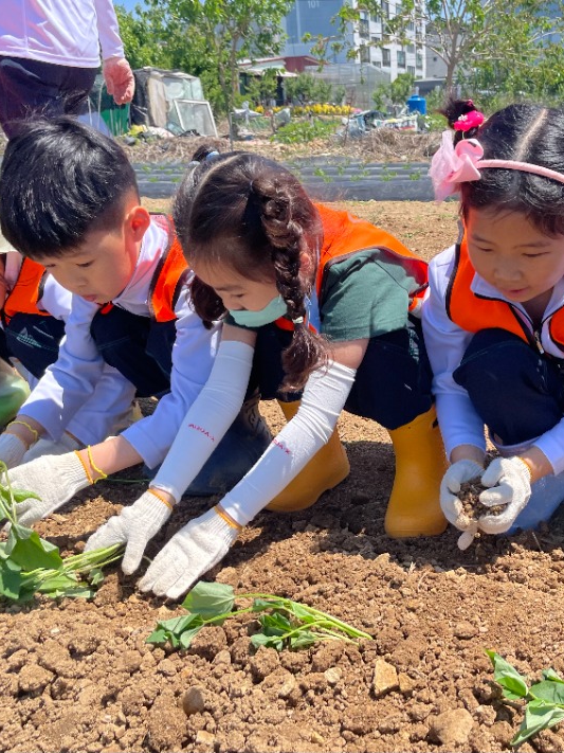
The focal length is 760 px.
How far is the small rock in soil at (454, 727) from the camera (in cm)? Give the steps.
Endpoints: (429, 726), (474, 726)
True size ≈ 6.7 cm
Size in pixels = 474 − 429 = 45 px
Depth = focal length × true size / size in pixels = 760 × 6.7 / 45 = 113.2 cm
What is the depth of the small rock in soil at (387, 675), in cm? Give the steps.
Endpoints: (381, 658), (381, 696)
True size ≈ 6.2 cm
Size in pixels = 696 − 658 = 38 px
Depth = focal length × true size / size in pixels = 760 × 6.2 / 38 = 124.0 cm
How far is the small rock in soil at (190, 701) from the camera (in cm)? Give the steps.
Endpoints: (192, 686), (192, 714)
True size ≈ 4.6 cm
Size in pixels = 714 − 686 = 28 px
Depth = focal length × true size / size in pixels = 760 × 4.6 / 28 = 124.9 cm
